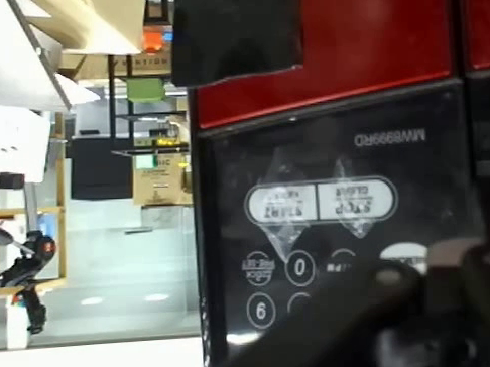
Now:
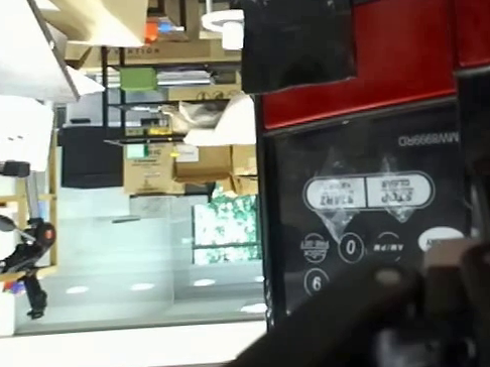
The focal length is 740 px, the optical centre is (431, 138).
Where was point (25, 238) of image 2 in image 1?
[24, 251]
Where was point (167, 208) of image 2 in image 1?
[179, 218]
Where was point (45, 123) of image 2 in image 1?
[41, 134]
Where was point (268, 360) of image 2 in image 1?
on the gripper
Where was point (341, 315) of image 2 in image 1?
on the gripper
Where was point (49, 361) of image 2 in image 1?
out of view
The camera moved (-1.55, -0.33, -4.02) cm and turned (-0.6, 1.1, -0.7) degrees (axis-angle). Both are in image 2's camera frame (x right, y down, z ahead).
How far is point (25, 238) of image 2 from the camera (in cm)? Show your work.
Same point in image 1: (24, 251)
Lens distortion: small
Corrected for the turn = (24, 251) rotated by (0.6, -1.1, 0.7) degrees = (5, 239)
Parallax in x = 5 - 25 = -20 px
Pixels from centre = 5 - 431 = -426 px
Depth = (focal length · move right - pixels from centre · move ahead) / parallax = (740 · (-1.55) - (-426) · (-4.02)) / (-20) = (-1147 - 1712.52) / (-20) = -2859.52 / (-20) = 143.0 cm
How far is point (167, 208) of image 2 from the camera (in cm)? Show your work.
Same point in image 1: (179, 218)
Lens distortion: small
Corrected for the turn = (179, 218) rotated by (0.6, -1.1, 0.7) degrees = (162, 207)
Parallax in x = 162 - 167 = -5 px, too small to triangulate
Depth by eye ≈ 472.6 cm
